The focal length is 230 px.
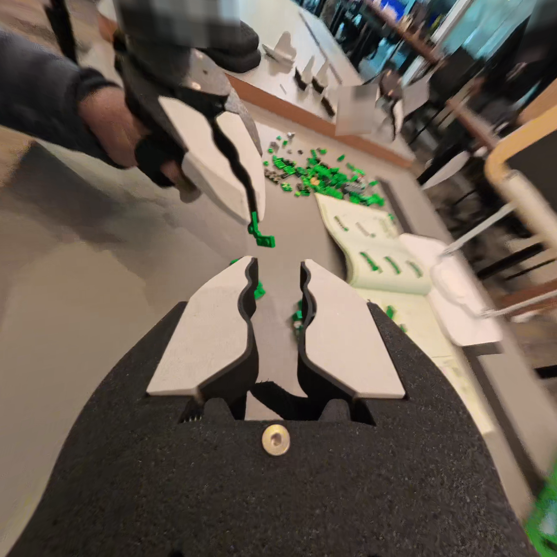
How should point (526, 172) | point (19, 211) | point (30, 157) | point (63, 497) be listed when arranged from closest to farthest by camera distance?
point (63, 497)
point (19, 211)
point (30, 157)
point (526, 172)

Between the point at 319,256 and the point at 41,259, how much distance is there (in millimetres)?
293

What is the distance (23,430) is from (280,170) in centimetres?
41.7

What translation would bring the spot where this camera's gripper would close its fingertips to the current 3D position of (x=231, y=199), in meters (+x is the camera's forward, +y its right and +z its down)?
(0.011, -0.031, -0.042)

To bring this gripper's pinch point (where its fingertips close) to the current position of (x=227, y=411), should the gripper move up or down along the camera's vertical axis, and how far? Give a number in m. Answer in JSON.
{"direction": "down", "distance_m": 0.042}

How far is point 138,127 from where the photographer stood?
16.3 centimetres

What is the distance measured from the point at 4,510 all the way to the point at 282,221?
13.18 inches

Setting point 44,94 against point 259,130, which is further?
point 259,130

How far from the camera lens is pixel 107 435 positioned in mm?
53

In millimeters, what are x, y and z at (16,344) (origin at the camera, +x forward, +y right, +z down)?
(158, -177, 44)

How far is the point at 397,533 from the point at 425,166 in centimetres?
410.2

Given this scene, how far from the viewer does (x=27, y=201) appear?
0.208 metres

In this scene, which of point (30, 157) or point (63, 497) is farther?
point (30, 157)

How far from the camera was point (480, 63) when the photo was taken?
101.10 inches

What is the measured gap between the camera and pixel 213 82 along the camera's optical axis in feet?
0.577

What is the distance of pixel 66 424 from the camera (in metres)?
0.149

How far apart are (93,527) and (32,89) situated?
0.280 meters

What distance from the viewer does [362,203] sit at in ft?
1.552

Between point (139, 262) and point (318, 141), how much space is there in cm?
48.3

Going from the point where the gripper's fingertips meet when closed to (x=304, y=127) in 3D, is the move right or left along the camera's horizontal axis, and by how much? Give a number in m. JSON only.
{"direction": "right", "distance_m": 0.059}

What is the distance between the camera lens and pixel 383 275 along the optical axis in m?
0.337

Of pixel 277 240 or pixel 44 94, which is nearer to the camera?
pixel 44 94

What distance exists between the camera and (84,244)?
0.210 m

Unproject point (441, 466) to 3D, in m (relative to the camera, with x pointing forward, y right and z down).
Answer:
(0.049, 0.034, 0.039)

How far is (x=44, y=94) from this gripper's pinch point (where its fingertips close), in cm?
22.2

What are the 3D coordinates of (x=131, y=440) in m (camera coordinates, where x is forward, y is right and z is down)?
(0.052, -0.033, 0.036)

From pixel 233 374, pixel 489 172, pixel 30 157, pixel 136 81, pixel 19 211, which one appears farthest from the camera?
pixel 489 172
